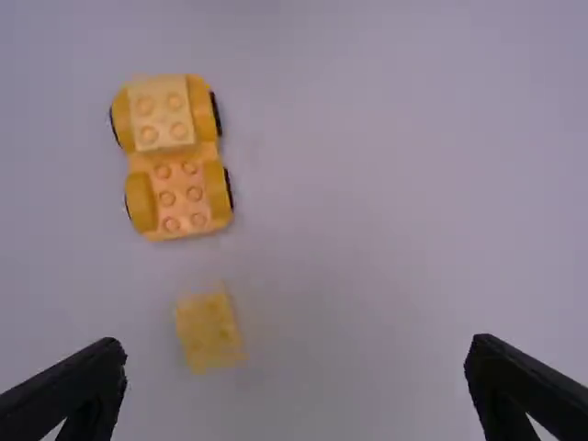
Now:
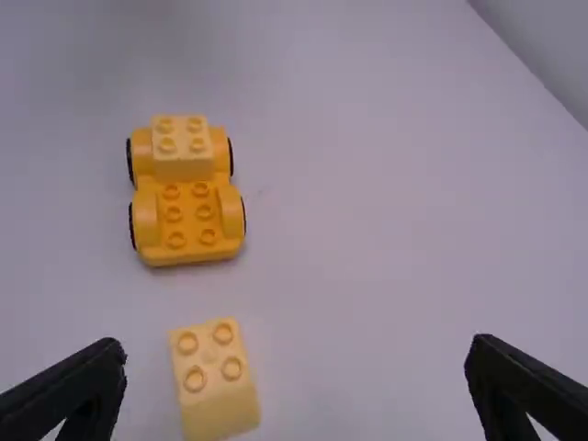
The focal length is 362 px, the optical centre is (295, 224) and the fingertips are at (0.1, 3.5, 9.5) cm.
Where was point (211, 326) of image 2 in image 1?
[206, 304]
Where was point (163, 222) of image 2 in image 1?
[158, 206]
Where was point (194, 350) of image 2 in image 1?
[193, 324]
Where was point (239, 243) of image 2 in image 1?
[227, 223]
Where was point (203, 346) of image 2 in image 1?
[200, 321]
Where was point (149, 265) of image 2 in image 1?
[152, 239]
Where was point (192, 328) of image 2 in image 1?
[190, 307]
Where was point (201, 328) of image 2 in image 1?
[198, 307]
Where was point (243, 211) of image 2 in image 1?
[227, 191]
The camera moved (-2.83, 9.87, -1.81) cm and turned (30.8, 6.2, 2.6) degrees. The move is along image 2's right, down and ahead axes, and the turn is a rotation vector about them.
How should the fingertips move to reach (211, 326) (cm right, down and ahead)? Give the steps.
Same point in image 1: (206, 304)
Lens distortion: small
Without the rotation = (206, 304) rotated by (-30.8, -6.2, -2.6) degrees = (133, 583)
Parallax in y = 583 − 326 = 257 px
Pixels from centre = 583 − 224 = 359 px
Depth = (focal length × move down − pixels from centre × move ahead) ÷ parallax = (362 × 9.87 − 359 × (-1.81)) ÷ 257 = (3572.94 − (-649.79)) ÷ 257 = 4222.73 ÷ 257 = 16.4 cm
Right of the camera = (x − centre x) × depth ÷ focal length = (211 − 295) × 16.4 ÷ 362 = -3.8 cm
Down from the camera = (y − centre y) × depth ÷ focal length = (326 − 224) × 16.4 ÷ 362 = 4.6 cm
Offset = (right, down, depth) − fingertips = (-3.8, 4.6, 16.4) − (0.1, 3.5, 9.5) = (-3.9, 1.1, 6.9) cm
Between the fingers? no
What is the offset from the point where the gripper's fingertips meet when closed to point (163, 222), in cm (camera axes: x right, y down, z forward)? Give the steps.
Same point in image 1: (158, 206)
Lens distortion: small
Without the rotation = (158, 206) rotated by (-30.8, -6.2, -2.6) degrees = (91, 430)
Parallax in y = 430 − 222 = 208 px
Pixels from centre = 430 − 224 = 206 px
Depth = (focal length × move down − pixels from centre × move ahead) ÷ parallax = (362 × 9.87 − 206 × (-1.81)) ÷ 208 = (3572.94 − (-372.86)) ÷ 208 = 3945.8 ÷ 208 = 19.0 cm
Right of the camera = (x − centre x) × depth ÷ focal length = (163 − 295) × 19.0 ÷ 362 = -6.9 cm
Down from the camera = (y − centre y) × depth ÷ focal length = (222 − 224) × 19.0 ÷ 362 = -0.1 cm
Offset = (right, down, depth) − fingertips = (-6.9, -0.1, 19.0) − (0.1, 3.5, 9.5) = (-7.0, -3.6, 9.5) cm
Between the fingers? no
